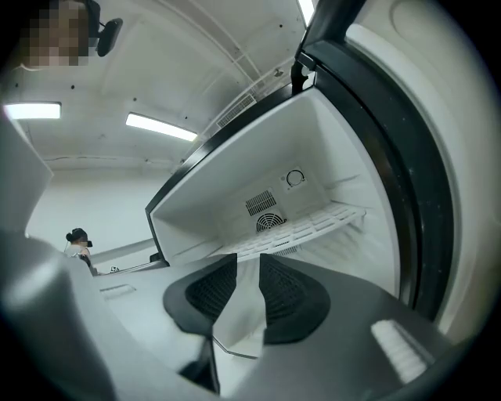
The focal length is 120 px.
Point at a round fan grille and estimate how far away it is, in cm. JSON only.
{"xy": [268, 220], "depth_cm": 32.5}
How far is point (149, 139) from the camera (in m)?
1.912
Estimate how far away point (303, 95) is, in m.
0.104
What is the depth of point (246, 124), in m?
0.132
